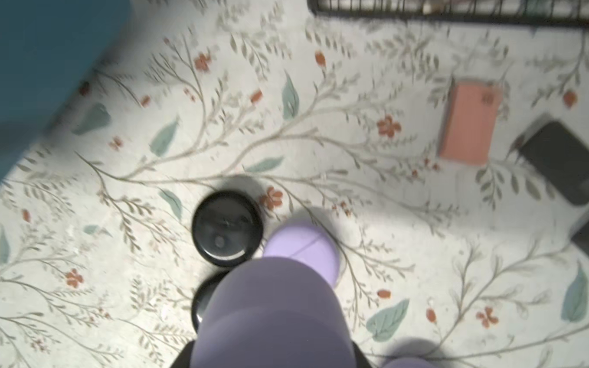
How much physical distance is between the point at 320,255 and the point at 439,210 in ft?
0.273

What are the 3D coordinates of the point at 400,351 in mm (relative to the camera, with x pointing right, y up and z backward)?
(68, -102, -192)

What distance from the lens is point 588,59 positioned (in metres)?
0.193

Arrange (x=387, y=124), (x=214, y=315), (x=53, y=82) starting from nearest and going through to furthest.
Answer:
(x=214, y=315) < (x=53, y=82) < (x=387, y=124)

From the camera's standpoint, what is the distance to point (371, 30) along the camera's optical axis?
0.669ft

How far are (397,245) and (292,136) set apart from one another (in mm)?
98

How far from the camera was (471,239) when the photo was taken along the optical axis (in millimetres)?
193

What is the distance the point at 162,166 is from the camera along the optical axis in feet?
0.687

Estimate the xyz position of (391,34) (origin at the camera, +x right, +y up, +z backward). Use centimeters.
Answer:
(6.4, 9.4, -20.3)

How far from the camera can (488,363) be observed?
0.189 m

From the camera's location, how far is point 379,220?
0.197 meters

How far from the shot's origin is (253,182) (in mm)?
204

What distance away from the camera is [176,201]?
20.7 centimetres

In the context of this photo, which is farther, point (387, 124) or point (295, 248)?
point (387, 124)

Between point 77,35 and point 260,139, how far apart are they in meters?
0.114

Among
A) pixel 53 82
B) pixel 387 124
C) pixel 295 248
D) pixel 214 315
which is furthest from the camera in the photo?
pixel 387 124

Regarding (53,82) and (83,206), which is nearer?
(53,82)

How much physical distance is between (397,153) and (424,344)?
0.382 ft

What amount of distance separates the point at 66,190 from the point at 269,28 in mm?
192

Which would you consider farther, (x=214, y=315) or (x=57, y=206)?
(x=57, y=206)

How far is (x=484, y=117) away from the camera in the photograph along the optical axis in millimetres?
187

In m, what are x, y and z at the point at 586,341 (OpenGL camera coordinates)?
(0.174, -0.088, -0.185)

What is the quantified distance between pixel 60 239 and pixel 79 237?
0.016 m
